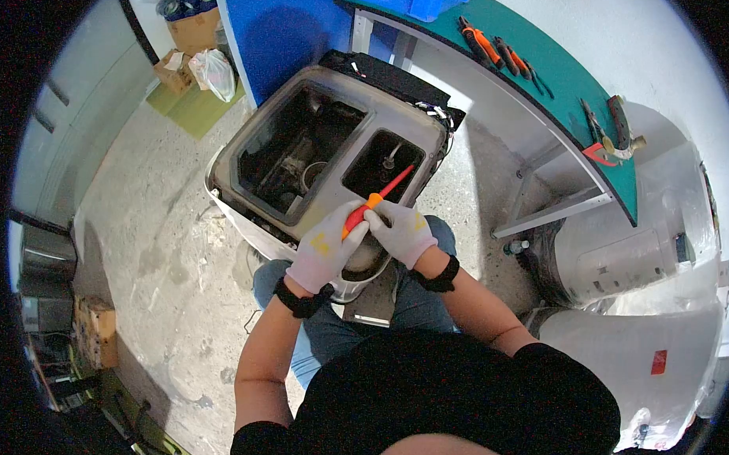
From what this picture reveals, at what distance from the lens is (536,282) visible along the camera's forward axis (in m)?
0.96

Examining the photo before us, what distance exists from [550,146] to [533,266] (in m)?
0.81

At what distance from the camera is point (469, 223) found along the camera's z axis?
3.595ft

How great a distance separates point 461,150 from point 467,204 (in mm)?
298

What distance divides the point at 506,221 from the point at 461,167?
0.37 metres

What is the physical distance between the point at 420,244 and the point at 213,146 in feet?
3.95

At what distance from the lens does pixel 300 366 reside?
46.1 centimetres

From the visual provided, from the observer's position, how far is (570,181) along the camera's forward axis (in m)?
1.19

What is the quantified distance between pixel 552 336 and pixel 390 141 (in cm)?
91.8

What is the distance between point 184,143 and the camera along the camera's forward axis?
1038 mm

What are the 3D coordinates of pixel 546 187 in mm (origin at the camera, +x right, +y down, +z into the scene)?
(1115, -272, 1184)

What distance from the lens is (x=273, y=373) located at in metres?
0.28

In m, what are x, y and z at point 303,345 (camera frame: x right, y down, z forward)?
(-0.137, 0.255, 0.475)

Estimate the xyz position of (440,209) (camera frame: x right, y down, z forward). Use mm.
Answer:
(348, -87, 1089)

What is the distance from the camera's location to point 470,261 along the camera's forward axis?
3.428 ft

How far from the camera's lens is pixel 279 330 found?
0.30m

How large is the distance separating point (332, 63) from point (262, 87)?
176mm

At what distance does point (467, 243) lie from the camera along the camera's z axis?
1.07 metres
